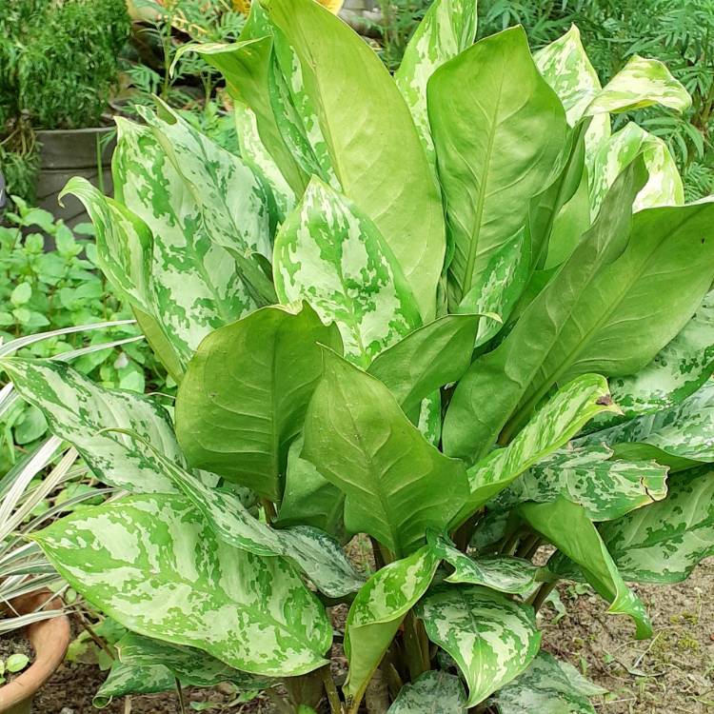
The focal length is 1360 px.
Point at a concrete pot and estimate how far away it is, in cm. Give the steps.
Position in the image: (71, 164)
Endpoints: (51, 212), (89, 128)
Span in the image = √((89 − 51)² + (212 − 128)²) = 92 px
Real span ≈ 20.1 cm
Distance from the camera = focal length × real span / span in the image = 1360 × 20.1 / 92 = 297.1 cm
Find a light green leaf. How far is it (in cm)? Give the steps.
Position in the image: (190, 584)
Endpoints: (53, 524), (327, 646)
Span in the image = √((327 − 53)² + (646 − 524)²) = 300 px
Real span ≈ 23.5 cm
Distance from the camera = focal length × real span / span in the image = 1360 × 23.5 / 300 = 106.5 cm
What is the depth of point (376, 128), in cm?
109.2
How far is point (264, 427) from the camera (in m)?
1.073
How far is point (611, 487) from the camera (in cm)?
105.8
